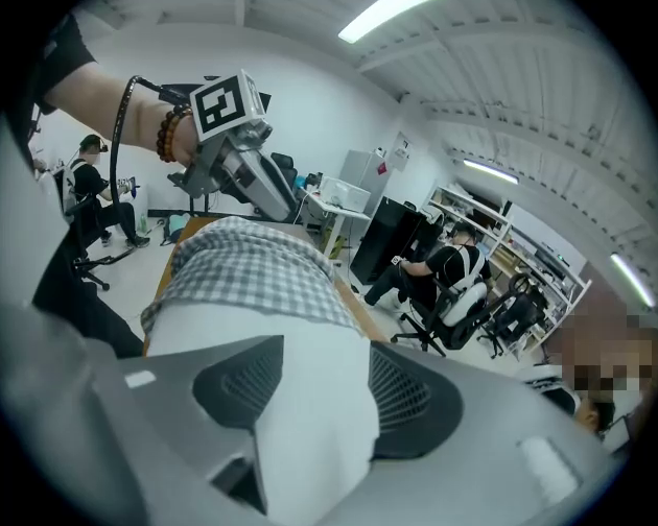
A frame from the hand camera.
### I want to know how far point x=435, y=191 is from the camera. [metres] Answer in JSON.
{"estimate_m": 3.13}

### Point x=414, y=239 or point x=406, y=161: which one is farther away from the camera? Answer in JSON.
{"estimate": "point x=406, y=161"}

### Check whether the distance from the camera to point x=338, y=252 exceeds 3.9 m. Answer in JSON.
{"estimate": false}

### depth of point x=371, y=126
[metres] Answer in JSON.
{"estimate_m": 1.90}

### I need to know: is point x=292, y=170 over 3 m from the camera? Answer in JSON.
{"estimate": false}

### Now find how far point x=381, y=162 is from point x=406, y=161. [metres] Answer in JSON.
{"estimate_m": 0.97}

